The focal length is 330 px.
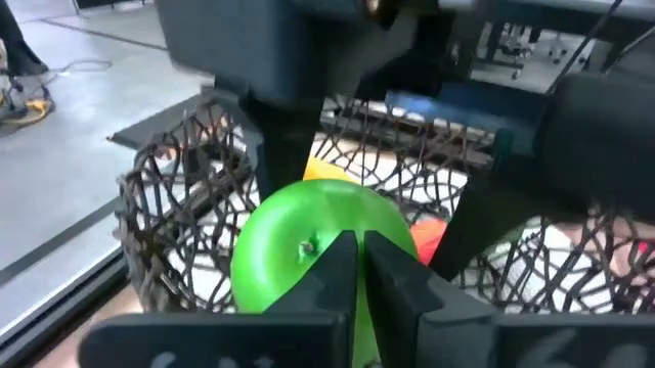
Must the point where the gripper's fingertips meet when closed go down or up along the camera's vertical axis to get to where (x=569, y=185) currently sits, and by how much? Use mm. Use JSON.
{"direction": "up", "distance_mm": 19}

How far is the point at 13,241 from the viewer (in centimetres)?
134.5

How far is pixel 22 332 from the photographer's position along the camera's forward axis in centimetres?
20.1

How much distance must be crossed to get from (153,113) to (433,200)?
2.34 metres

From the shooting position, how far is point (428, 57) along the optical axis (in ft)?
0.37

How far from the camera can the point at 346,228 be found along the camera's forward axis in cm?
12.5

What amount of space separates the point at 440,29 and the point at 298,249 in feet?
0.29

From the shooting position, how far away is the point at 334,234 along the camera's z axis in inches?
4.88

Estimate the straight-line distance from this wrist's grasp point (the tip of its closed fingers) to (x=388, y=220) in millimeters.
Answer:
25

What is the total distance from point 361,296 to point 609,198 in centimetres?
6.8

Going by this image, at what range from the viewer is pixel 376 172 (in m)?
0.37

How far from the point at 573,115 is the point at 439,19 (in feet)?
0.16

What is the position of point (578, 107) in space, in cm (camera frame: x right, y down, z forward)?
(5.9, -1.9, 7.8)

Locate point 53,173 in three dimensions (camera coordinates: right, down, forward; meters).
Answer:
(-1.422, -0.072, 1.684)

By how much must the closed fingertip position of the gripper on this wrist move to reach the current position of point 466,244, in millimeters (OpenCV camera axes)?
(38, 2, 9)

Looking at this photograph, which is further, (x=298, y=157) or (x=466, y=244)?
(x=298, y=157)

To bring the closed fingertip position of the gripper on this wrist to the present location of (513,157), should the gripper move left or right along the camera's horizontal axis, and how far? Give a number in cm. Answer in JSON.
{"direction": "right", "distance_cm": 4.2}

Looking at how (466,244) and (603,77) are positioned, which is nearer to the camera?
(603,77)

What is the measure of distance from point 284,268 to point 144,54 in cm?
362.7

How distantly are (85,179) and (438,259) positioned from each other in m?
2.00

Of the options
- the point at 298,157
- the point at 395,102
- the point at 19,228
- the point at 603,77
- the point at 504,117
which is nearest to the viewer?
the point at 603,77

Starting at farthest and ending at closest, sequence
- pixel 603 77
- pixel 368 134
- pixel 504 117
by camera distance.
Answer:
1. pixel 368 134
2. pixel 504 117
3. pixel 603 77

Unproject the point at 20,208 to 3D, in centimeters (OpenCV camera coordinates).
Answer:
(-140.8, 9.5, 149.2)

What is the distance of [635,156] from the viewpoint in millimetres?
74

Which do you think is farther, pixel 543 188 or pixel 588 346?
pixel 543 188

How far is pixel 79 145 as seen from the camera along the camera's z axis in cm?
188.6

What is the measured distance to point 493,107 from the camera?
0.11m
